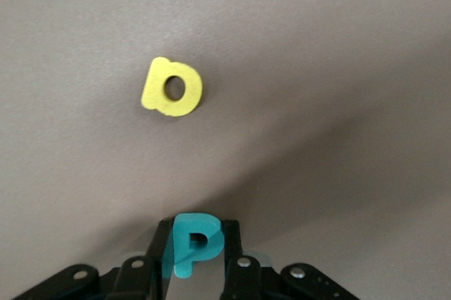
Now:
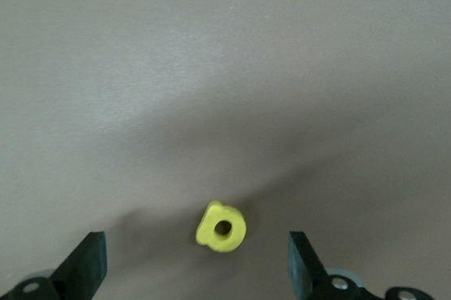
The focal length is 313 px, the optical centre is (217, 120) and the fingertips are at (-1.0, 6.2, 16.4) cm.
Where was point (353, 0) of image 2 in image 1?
out of view
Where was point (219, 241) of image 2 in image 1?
[170, 104]
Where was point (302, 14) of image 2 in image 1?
out of view
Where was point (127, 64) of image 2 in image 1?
out of view
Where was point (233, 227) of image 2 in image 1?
[186, 85]
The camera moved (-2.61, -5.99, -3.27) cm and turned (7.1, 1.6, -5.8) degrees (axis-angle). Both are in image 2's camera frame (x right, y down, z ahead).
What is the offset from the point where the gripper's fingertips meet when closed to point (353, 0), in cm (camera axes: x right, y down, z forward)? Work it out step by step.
Match in image 1: out of view, so can't triangulate
Depth by eye ≈ 17.5 cm
Right of the camera = (x − centre x) × depth ÷ focal length = (353 − 217) × 17.5 ÷ 313 = 7.6 cm
Down from the camera = (y − centre y) × depth ÷ focal length = (0 − 120) × 17.5 ÷ 313 = -6.7 cm
Offset = (right, down, depth) − fingertips = (7.6, -6.7, 17.5) − (-1.0, 6.2, 16.4) = (8.6, -12.9, 1.1) cm
Between the fingers? no
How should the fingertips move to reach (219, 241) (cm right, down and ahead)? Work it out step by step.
Match in image 1: (170, 104)
Lens distortion: small
Corrected for the turn = (170, 104) rotated by (-7.1, -1.6, 5.8) degrees = (161, 138)
Shift in y = 138 − 241 = -103 px
Pixels from centre = 138 − 120 = 18 px
Depth = (focal length × move down − pixels from centre × move ahead) ÷ shift = (313 × (-5.99) − 18 × (-3.27)) ÷ (-103) = (-1874.87 − (-58.86)) ÷ (-103) = -1816.01 ÷ (-103) = 17.6 cm
Right of the camera = (x − centre x) × depth ÷ focal length = (219 − 217) × 17.6 ÷ 313 = 0.1 cm
Down from the camera = (y − centre y) × depth ÷ focal length = (241 − 120) × 17.6 ÷ 313 = 6.8 cm
Offset = (right, down, depth) − fingertips = (0.1, 6.8, 17.6) − (-1.0, 6.2, 16.4) = (1.1, 0.6, 1.2) cm
Between the fingers? maybe
